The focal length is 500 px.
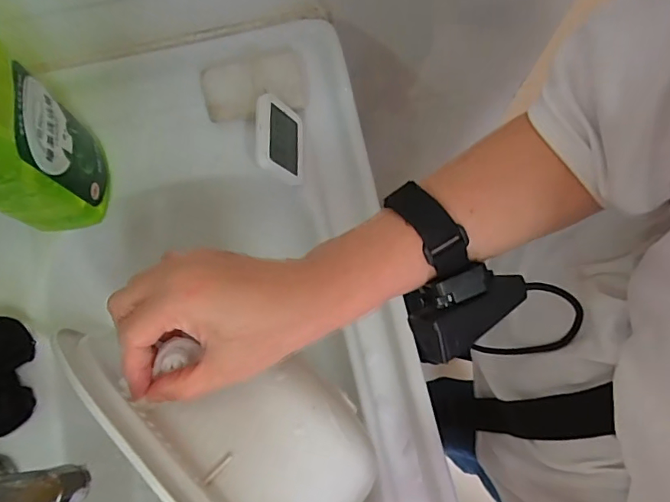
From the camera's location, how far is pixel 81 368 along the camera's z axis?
285mm

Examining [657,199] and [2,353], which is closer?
[657,199]

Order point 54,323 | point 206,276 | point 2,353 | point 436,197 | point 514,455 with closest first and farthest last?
1. point 206,276
2. point 436,197
3. point 514,455
4. point 2,353
5. point 54,323

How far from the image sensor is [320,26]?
0.53m

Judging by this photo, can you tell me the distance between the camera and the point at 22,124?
371 mm

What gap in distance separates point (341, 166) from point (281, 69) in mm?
126

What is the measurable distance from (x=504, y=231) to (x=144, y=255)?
40.6 cm

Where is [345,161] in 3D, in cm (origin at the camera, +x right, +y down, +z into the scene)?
(1.1, -9.4, 52.6)

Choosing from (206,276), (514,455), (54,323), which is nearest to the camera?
(206,276)

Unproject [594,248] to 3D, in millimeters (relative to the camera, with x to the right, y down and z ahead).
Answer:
(192, -2, 367)

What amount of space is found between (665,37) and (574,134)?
0.06 metres

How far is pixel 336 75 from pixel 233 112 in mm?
117

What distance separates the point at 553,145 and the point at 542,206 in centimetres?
3.6

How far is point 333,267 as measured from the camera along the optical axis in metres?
0.28

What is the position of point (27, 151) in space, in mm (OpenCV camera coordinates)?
(-234, -76, 379)

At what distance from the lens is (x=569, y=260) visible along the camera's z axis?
1.226 ft

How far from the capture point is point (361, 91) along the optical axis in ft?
3.44

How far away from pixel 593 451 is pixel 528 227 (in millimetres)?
157

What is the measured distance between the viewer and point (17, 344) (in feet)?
1.52

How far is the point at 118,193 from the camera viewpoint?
1.745 ft

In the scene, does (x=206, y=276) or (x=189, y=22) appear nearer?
(x=206, y=276)

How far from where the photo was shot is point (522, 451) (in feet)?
1.29

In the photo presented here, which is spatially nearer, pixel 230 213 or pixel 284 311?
pixel 284 311
